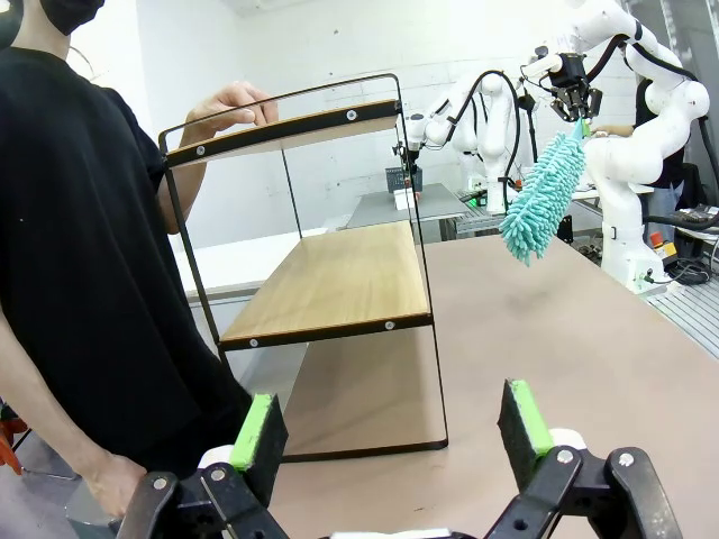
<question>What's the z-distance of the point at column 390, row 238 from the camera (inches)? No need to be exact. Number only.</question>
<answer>24</answer>
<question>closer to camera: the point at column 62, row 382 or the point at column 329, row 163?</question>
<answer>point at column 62, row 382</answer>
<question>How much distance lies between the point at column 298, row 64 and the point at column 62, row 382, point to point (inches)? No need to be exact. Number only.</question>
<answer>131</answer>
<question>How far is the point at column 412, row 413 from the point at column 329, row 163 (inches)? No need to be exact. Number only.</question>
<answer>123</answer>
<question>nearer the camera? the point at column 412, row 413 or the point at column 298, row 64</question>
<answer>point at column 412, row 413</answer>
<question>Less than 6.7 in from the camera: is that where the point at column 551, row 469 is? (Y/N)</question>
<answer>Y</answer>
